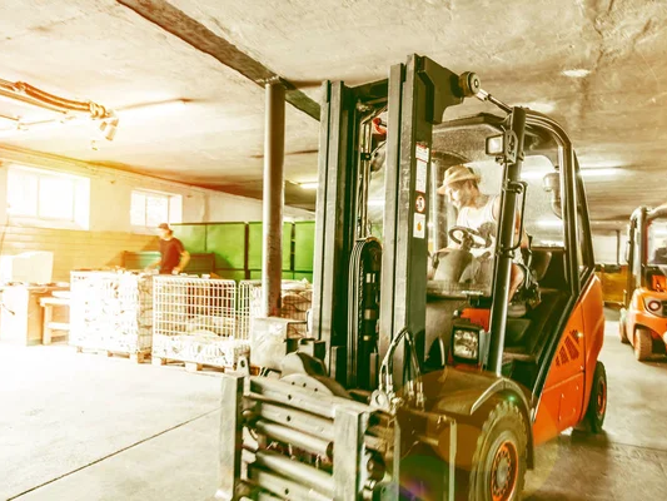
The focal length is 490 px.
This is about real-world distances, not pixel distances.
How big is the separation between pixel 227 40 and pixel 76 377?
15.8 ft

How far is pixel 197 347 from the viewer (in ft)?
23.6

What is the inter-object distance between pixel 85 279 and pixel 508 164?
766 cm

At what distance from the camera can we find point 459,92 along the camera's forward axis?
9.49 ft

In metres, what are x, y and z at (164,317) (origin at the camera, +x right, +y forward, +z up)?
(-2.64, 7.69, -1.05)

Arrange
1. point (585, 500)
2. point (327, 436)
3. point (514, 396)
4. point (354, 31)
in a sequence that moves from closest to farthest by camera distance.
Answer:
1. point (327, 436)
2. point (514, 396)
3. point (585, 500)
4. point (354, 31)

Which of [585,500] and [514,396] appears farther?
[585,500]

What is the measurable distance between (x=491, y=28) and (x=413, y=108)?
3244mm

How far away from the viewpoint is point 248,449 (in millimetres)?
2655

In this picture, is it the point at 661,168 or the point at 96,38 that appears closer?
the point at 96,38

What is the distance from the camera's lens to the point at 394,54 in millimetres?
5931

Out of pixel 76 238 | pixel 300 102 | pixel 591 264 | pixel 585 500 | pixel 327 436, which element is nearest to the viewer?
pixel 327 436

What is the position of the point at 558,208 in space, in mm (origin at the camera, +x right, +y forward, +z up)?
(1813, 3977, 337)

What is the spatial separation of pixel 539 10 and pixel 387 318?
3.84 meters

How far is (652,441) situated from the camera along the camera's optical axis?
4.66 meters

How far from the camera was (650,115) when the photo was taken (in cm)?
835

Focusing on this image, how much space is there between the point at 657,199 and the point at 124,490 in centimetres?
2184

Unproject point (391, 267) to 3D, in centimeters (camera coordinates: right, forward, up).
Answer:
(31, 267, -9)

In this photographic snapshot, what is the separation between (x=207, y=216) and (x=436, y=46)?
44.0ft

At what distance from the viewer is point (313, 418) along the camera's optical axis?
2.39 meters

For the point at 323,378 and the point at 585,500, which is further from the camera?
the point at 585,500

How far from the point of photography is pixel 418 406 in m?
2.44

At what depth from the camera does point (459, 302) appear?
333 cm
